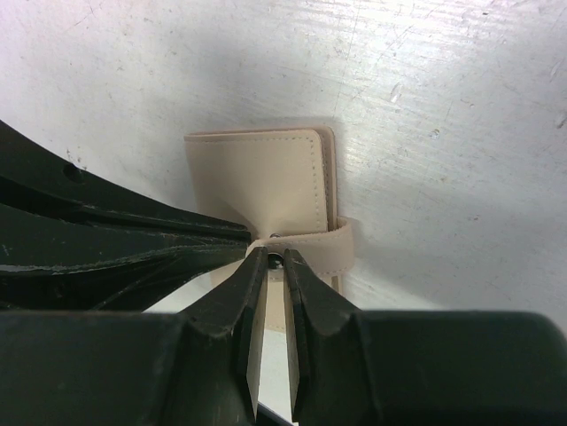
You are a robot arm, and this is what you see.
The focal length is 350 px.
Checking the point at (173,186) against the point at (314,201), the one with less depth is the point at (314,201).
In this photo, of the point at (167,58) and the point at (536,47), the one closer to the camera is the point at (536,47).
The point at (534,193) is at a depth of 12 cm.
